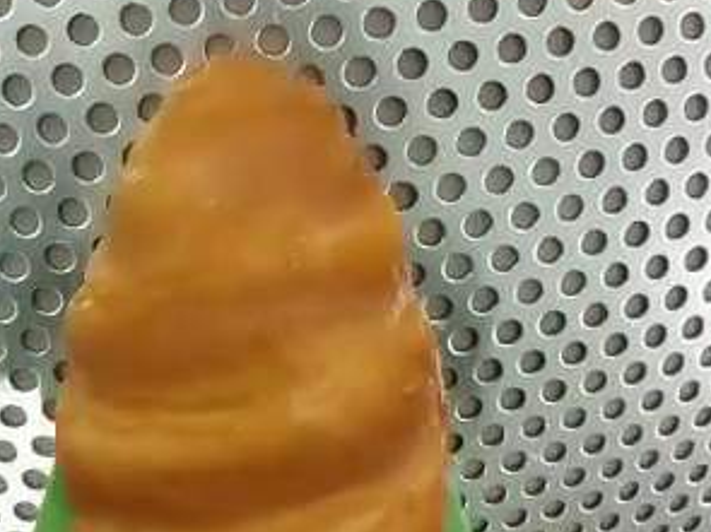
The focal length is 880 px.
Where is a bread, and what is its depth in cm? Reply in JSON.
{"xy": [251, 420], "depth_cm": 10.3}
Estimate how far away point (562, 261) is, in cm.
14.4
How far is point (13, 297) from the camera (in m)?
0.143
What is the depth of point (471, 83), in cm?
13.2
